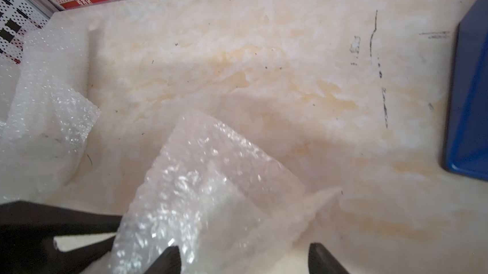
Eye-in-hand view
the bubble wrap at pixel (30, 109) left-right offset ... Left by 29.3 centimetres.
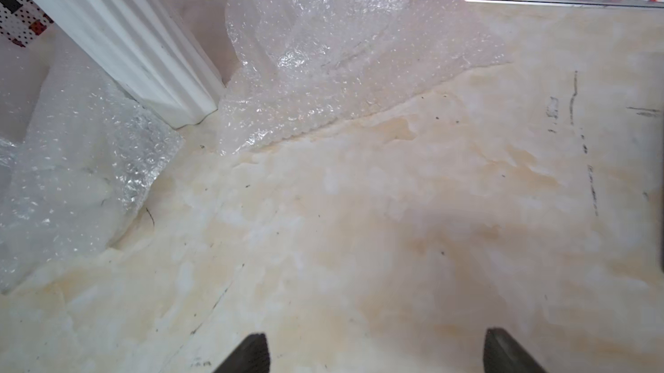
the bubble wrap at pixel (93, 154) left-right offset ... Left by 24.1 centimetres.
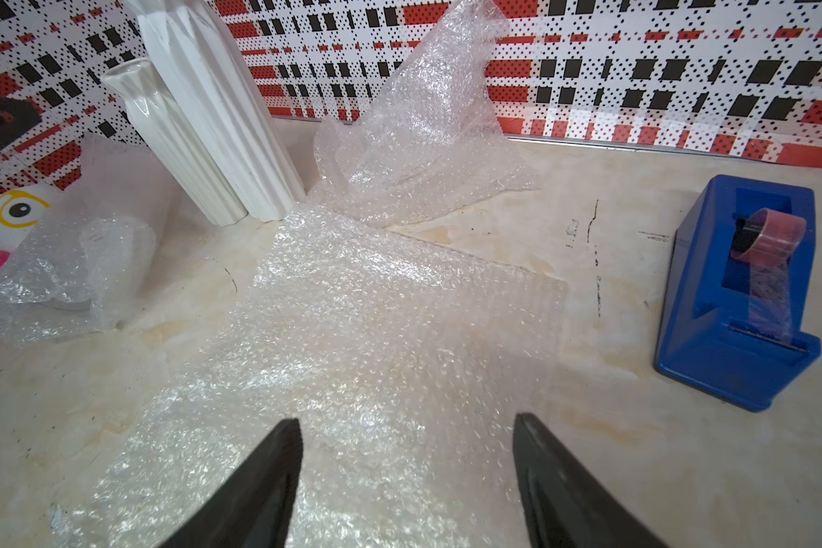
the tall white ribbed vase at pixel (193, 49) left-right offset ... Left by 19.5 centimetres.
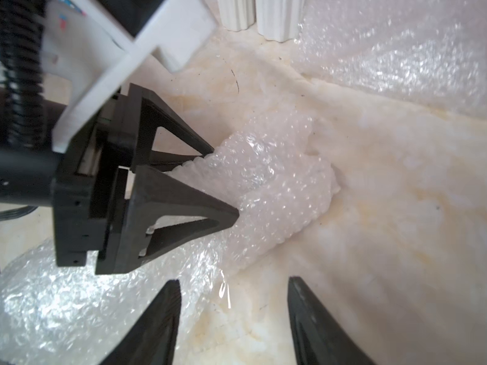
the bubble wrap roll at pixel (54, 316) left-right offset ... Left by 11.0 centimetres.
